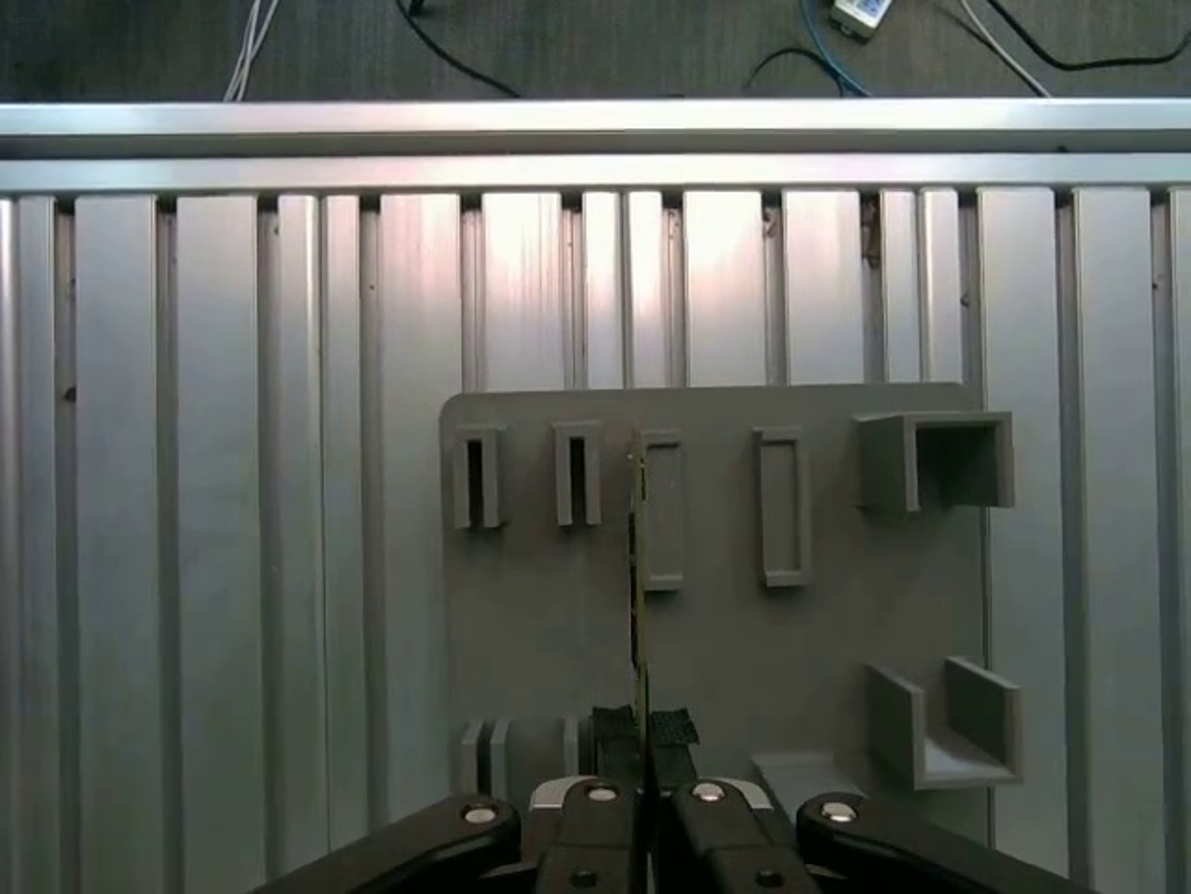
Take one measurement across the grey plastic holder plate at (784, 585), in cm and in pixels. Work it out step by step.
True span ≈ 20.7 cm
Edges: (447, 594), (983, 586)
Span in pixels = √((983 - 447)² + (594 - 586)²) = 536 px
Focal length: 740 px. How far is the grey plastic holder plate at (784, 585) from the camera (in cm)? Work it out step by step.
Distance from the camera = focal length × true span / span in pixels = 740 × 20.7 / 536 = 28.6 cm
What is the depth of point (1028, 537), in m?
0.291
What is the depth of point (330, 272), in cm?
28.9
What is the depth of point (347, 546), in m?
0.287
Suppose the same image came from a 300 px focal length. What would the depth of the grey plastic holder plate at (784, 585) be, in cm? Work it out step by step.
Distance from the camera = focal length × true span / span in pixels = 300 × 20.7 / 536 = 11.6 cm
